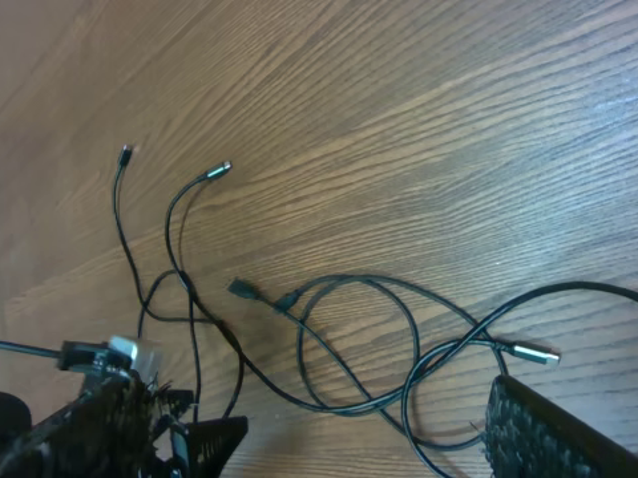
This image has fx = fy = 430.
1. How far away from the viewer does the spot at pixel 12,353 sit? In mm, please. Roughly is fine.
884
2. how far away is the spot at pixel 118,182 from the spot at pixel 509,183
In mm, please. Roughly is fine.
522
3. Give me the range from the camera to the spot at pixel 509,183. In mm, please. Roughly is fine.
302
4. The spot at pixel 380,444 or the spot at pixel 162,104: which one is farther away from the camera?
spot at pixel 162,104
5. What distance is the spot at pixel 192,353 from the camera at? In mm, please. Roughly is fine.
527
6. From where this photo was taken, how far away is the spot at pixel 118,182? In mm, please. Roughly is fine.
612
